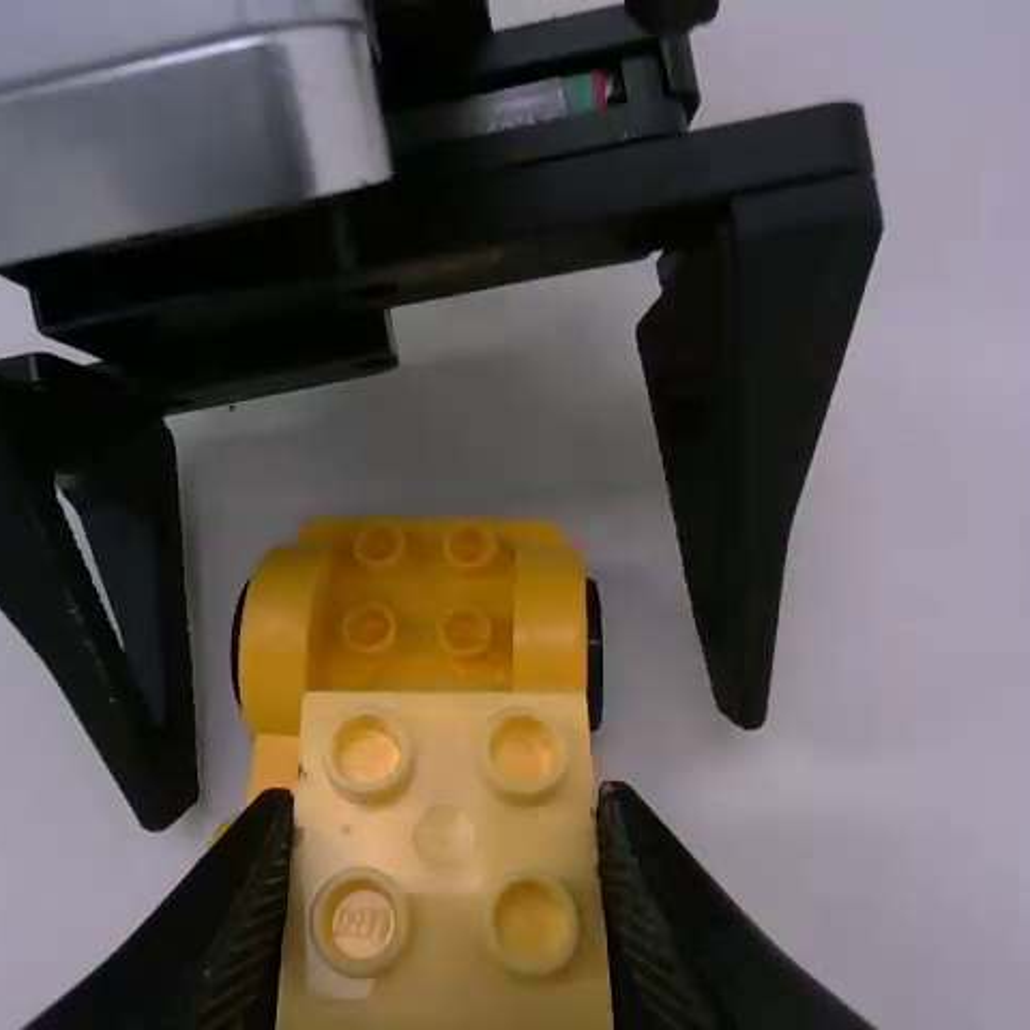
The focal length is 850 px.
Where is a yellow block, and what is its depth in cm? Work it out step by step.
Pixel: (443, 902)
Opposite edges: (292, 860), (595, 860)
Size in pixels = 595 - 292 = 303 px
Actual size ≈ 3.1 cm
Depth = focal length * actual size / size in pixels = 850 * 3.1 / 303 = 8.7 cm
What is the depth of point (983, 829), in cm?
13.9
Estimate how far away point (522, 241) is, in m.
0.11
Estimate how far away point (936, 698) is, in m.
0.15
